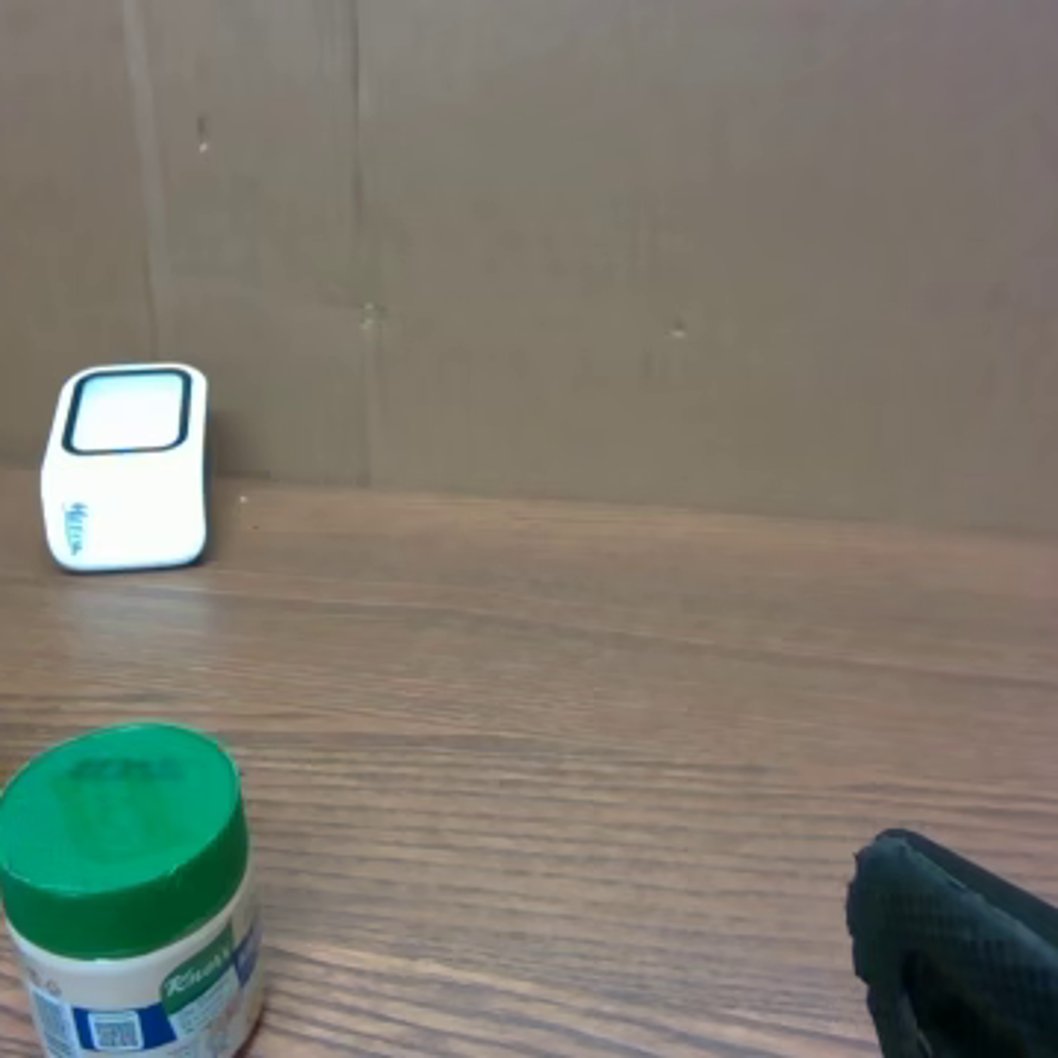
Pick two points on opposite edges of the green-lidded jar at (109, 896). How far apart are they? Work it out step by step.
Physical size ≈ 6.1 cm
Endpoints: (5, 908), (250, 881)
Size in pixels = √((250 - 5)² + (908 - 881)²) = 246 px
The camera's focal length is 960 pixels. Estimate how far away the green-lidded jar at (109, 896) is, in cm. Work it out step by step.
Distance from the camera = focal length × physical size / size in pixels = 960 × 6.1 / 246 = 23.8 cm
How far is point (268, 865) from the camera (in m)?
0.344
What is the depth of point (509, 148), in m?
0.547
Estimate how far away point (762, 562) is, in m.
0.543
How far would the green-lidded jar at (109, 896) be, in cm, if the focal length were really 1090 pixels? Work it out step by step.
Distance from the camera = focal length × physical size / size in pixels = 1090 × 6.1 / 246 = 27.0 cm
